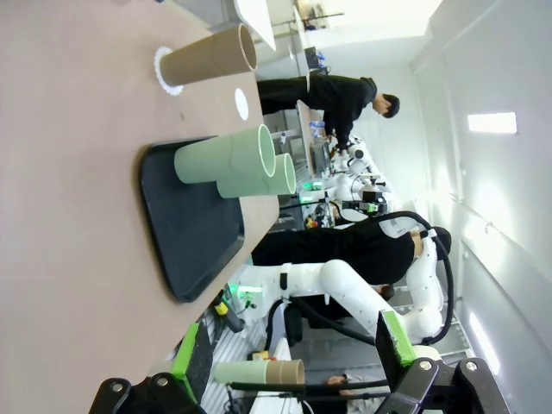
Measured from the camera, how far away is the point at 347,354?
148.40 inches

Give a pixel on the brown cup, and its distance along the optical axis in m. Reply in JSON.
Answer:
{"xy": [207, 56], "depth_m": 0.460}

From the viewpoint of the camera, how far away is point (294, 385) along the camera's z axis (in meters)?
0.70

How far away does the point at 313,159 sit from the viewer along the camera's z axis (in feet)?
7.98

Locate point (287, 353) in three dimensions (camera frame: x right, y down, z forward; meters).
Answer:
(0.058, 0.629, 1.317)

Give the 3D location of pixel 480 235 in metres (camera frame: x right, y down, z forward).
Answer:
(2.365, 0.264, 3.072)

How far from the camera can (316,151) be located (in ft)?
8.14

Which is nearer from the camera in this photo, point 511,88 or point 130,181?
point 130,181

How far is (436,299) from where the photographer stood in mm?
933

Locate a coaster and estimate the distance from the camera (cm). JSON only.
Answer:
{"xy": [173, 90], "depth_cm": 53.4}

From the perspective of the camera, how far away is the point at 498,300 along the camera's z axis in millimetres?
2665

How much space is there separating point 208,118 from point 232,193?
17.8 centimetres

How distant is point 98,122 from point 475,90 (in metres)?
3.56

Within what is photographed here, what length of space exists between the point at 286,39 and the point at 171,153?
3.59 meters

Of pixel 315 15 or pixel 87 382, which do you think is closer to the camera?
pixel 87 382

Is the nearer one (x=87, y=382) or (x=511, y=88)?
(x=87, y=382)

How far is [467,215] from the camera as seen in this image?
11.070 feet

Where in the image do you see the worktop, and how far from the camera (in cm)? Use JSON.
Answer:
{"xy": [78, 216], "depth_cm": 30.9}

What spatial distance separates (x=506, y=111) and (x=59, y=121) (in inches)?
124.00

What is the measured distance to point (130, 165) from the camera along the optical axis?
41.0 centimetres

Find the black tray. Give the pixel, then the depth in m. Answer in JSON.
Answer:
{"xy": [186, 234], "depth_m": 0.535}
